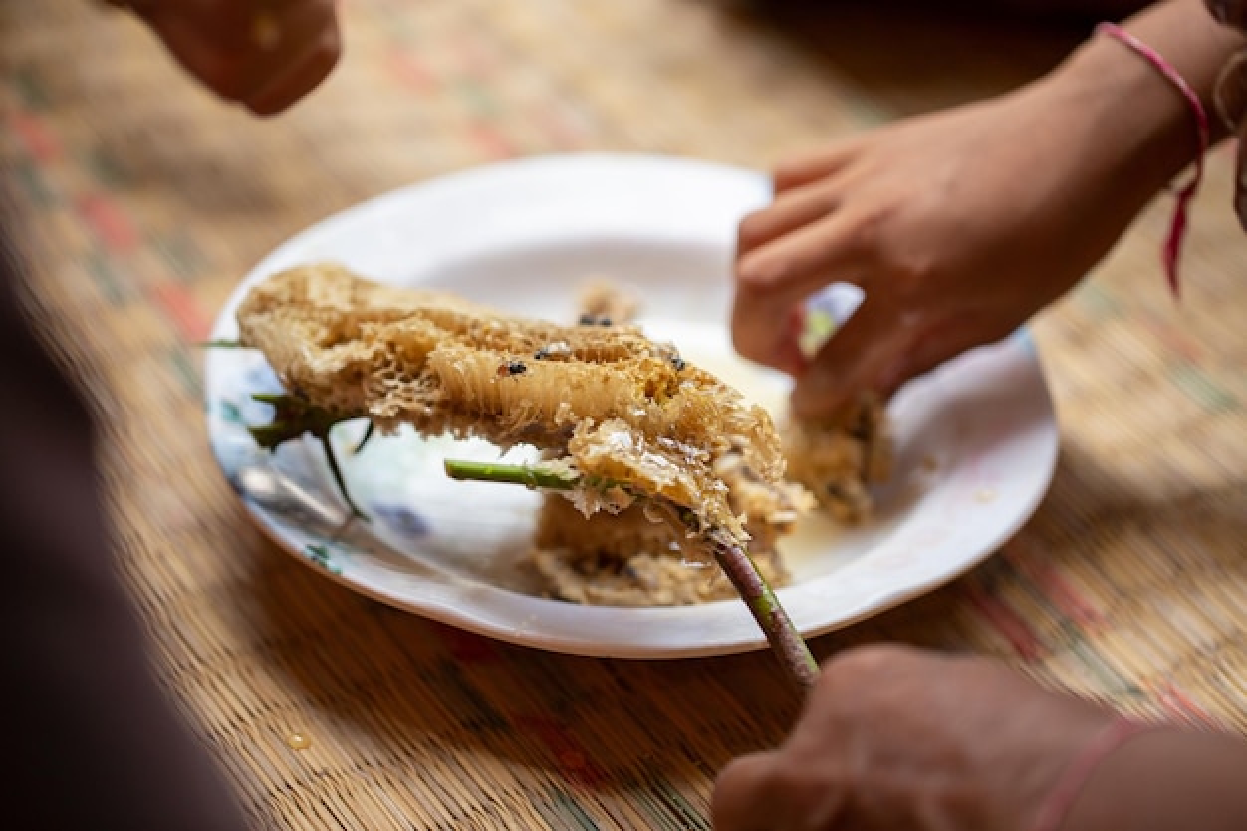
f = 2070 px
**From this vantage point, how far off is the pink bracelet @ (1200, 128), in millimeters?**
Approximately 580 mm.

